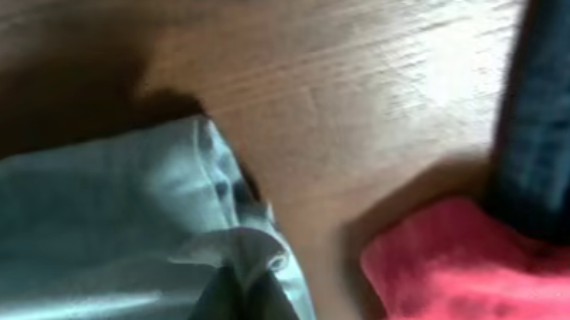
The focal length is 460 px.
The distance between the lens and the point at (x=123, y=54) is 0.11 m.
The picture puts the point at (x=249, y=262) at a depth of 0.09 m.
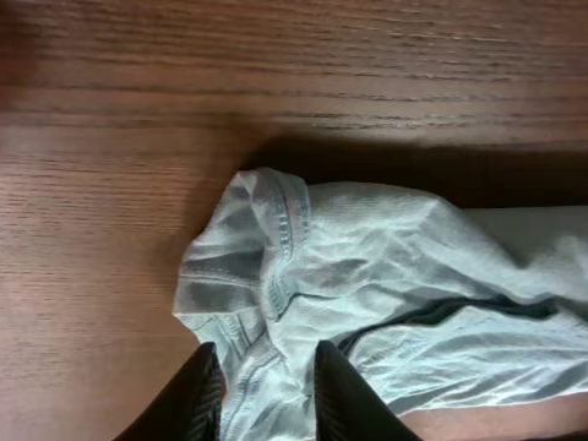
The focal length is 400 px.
The distance between the lens and the point at (x=164, y=90) is 0.11 m.
The picture puts the point at (x=308, y=237) at a depth of 0.13 m.
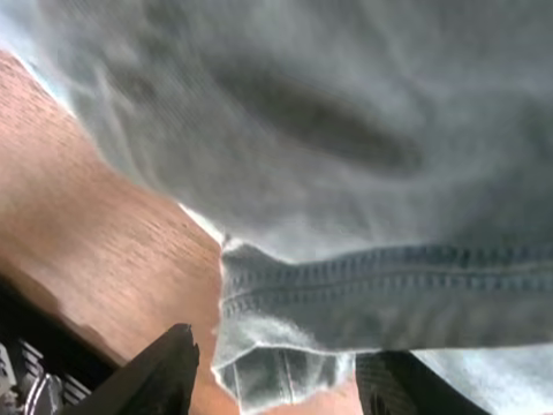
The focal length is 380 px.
The distance between the lens and the point at (x=19, y=302) is 0.26 m.
The picture puts the point at (x=50, y=224) at a depth of 0.19 m.
